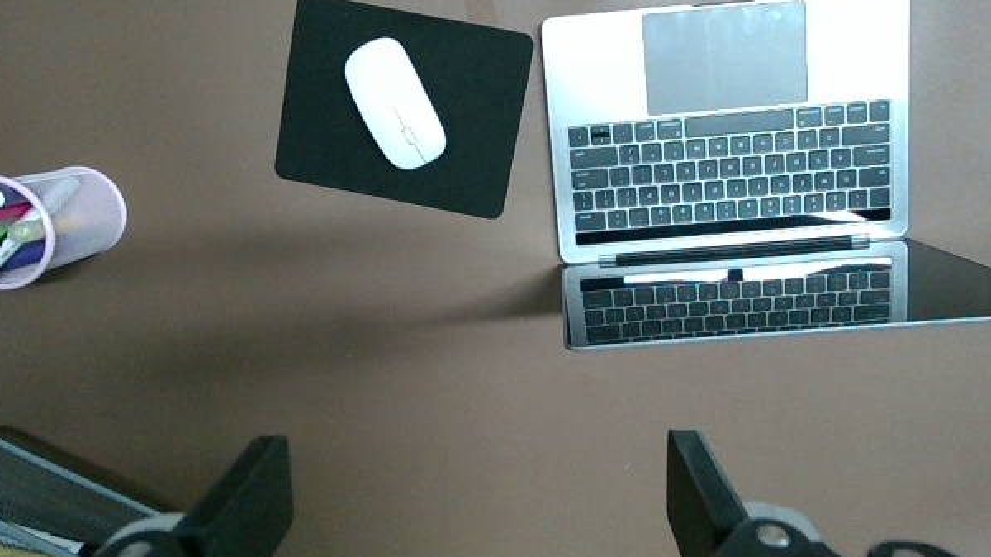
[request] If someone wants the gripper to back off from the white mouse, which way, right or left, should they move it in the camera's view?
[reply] right
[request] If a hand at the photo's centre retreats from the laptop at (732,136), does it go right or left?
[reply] left
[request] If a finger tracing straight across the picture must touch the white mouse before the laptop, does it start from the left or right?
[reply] left
